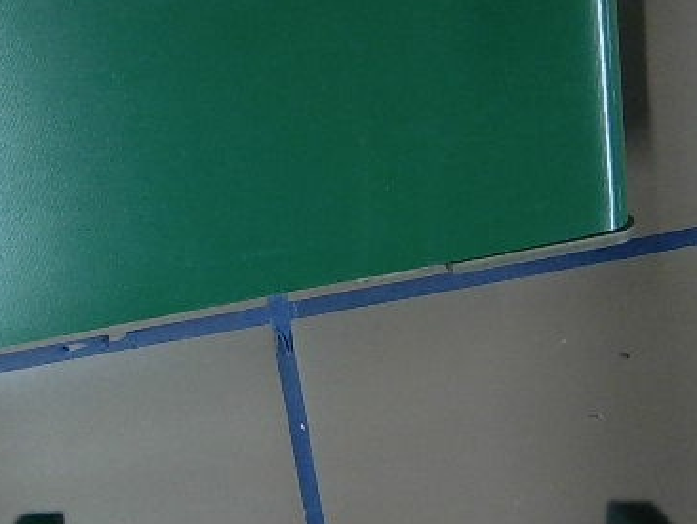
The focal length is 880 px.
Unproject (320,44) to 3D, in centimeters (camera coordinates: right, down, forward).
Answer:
(-1.0, -8.2, 33.2)

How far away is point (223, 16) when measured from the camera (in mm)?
323

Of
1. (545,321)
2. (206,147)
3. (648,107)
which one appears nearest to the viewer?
(206,147)

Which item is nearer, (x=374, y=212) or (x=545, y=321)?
(x=374, y=212)

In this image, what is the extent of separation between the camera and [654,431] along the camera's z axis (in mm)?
510

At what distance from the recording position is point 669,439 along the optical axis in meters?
0.513

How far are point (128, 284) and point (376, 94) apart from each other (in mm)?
126

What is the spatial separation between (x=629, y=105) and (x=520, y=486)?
218 mm

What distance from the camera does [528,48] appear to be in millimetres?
344

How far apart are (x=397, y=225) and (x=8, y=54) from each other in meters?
0.165

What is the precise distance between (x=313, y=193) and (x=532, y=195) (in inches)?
3.50

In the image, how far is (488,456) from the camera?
1.642ft

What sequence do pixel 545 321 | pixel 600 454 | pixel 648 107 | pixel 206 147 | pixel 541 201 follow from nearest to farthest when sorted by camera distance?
pixel 206 147, pixel 541 201, pixel 648 107, pixel 545 321, pixel 600 454

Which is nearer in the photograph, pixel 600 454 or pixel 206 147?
pixel 206 147

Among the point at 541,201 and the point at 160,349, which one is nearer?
the point at 541,201

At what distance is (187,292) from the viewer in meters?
0.360

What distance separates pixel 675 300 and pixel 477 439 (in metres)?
0.127

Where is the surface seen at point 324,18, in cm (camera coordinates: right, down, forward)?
(-0.9, -9.2, 32.9)

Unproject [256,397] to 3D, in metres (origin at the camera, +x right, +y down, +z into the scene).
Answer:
(-0.049, 0.071, 0.465)

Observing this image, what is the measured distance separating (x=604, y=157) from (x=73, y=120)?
8.30 inches

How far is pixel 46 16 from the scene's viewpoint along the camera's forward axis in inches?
12.37

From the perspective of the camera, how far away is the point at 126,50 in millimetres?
323

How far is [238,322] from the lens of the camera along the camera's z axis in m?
0.447
